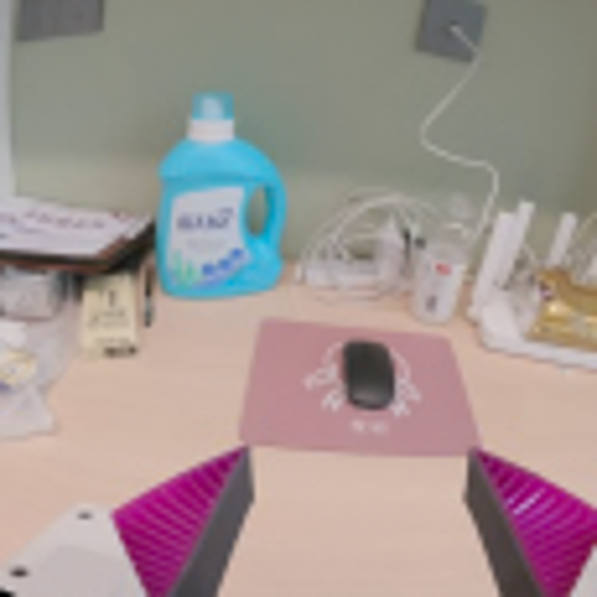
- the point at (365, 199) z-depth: 68.4 centimetres
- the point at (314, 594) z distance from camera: 31.4 centimetres
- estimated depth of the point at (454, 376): 54.5 centimetres
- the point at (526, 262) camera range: 70.7 centimetres
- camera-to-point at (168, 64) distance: 58.1 centimetres
